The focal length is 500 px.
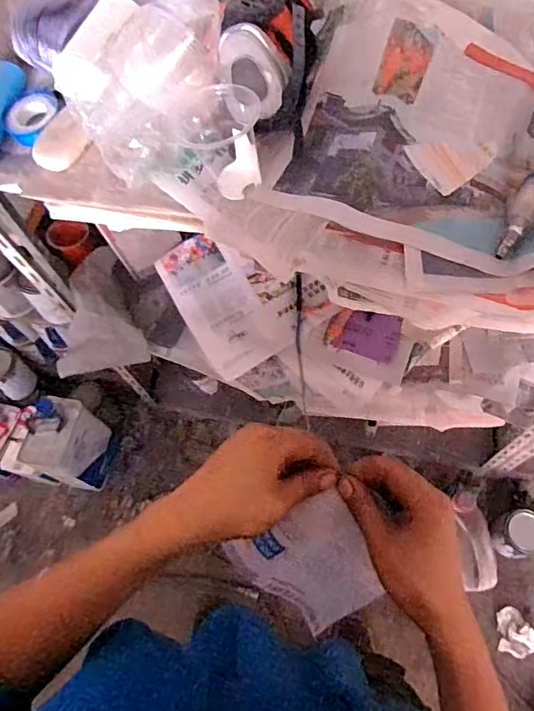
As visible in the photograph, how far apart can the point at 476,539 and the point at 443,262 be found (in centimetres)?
83.0

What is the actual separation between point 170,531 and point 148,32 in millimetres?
470

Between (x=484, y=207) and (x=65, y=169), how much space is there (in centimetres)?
50.7

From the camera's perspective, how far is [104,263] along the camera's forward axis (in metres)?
1.10

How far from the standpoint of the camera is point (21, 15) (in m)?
0.68

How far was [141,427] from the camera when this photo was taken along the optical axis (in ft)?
5.51

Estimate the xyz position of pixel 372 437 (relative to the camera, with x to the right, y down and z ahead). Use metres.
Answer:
(0.301, 0.220, 1.360)

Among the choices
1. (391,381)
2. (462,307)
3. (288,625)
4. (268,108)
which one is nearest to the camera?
(288,625)

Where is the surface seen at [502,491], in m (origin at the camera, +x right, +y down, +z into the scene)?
(0.689, 0.389, 1.397)

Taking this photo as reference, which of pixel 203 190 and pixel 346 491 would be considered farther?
pixel 203 190

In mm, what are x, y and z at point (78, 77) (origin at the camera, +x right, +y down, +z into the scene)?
(-219, -333, 600)

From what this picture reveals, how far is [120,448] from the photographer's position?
5.414 ft

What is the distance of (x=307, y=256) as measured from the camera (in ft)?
1.75

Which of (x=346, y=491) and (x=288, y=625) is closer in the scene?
(x=346, y=491)

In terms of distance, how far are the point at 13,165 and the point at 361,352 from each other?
646mm

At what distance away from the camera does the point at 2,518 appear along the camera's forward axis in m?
1.62

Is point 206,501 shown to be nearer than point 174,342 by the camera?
Yes

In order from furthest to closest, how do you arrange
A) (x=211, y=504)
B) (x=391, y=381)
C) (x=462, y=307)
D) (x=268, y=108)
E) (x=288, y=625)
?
(x=391, y=381) > (x=462, y=307) > (x=268, y=108) > (x=288, y=625) > (x=211, y=504)

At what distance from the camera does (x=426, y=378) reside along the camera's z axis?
2.961 ft

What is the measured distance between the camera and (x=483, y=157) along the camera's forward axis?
20.89 inches

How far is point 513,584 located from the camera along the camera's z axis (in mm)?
1297

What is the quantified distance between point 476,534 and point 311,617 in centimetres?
76.3

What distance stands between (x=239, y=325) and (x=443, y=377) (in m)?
0.40
